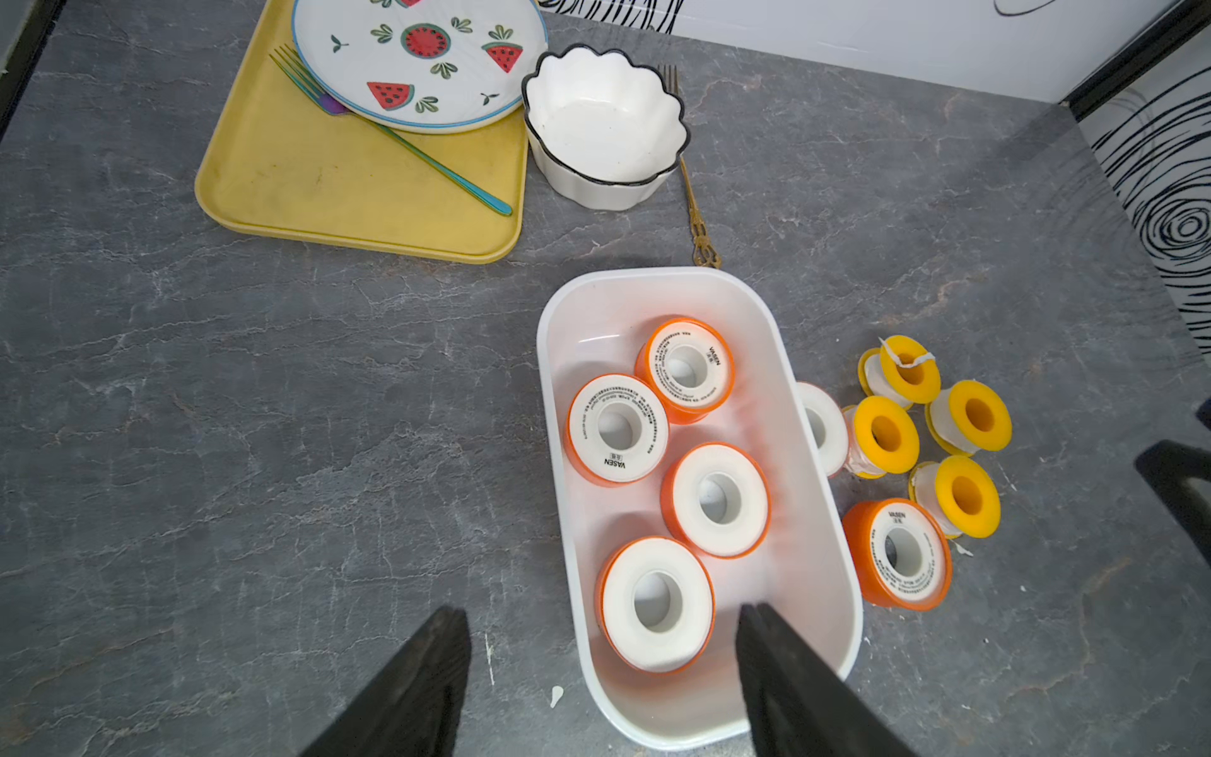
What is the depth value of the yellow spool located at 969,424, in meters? From the lens, the yellow spool located at 969,424 is about 0.351 m away.
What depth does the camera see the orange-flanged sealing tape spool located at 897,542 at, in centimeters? The orange-flanged sealing tape spool located at 897,542 is at a depth of 31.9 cm.
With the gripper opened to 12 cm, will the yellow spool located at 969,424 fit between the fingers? yes
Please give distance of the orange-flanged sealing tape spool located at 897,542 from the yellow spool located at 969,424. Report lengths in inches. The 3D distance between the orange-flanged sealing tape spool located at 897,542 and the yellow spool located at 969,424 comes to 4.7 in.
